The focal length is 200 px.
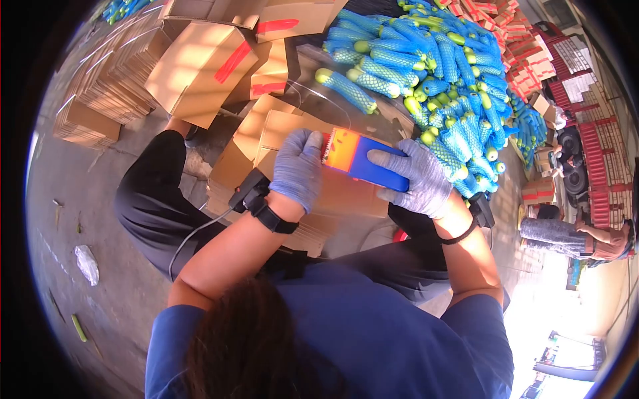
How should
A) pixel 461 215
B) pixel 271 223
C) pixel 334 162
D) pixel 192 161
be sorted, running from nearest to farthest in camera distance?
1. pixel 271 223
2. pixel 334 162
3. pixel 461 215
4. pixel 192 161

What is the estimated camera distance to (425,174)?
28.3 centimetres

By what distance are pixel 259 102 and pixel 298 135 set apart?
459 millimetres

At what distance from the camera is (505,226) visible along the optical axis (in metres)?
1.224

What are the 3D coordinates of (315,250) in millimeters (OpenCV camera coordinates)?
(-75, 163, 694)

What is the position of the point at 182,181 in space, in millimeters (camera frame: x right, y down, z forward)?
(-550, -80, 570)

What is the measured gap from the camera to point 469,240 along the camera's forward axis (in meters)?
0.302

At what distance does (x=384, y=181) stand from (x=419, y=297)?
325 millimetres

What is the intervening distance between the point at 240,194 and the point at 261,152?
0.111 metres

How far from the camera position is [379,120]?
0.877 m

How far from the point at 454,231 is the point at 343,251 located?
20.09 inches

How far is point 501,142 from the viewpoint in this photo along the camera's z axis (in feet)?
2.792

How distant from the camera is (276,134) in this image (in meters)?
0.350

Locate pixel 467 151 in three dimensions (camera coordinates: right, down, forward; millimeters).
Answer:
(638, -258, 836)

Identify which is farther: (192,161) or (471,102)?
(471,102)

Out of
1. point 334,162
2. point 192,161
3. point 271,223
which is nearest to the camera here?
point 271,223

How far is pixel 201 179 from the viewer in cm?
62.1

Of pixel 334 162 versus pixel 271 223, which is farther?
pixel 334 162

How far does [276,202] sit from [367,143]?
150 mm

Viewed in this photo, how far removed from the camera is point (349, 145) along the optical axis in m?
0.276

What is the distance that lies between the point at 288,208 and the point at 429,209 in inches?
8.66

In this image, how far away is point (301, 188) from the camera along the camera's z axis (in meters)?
0.251
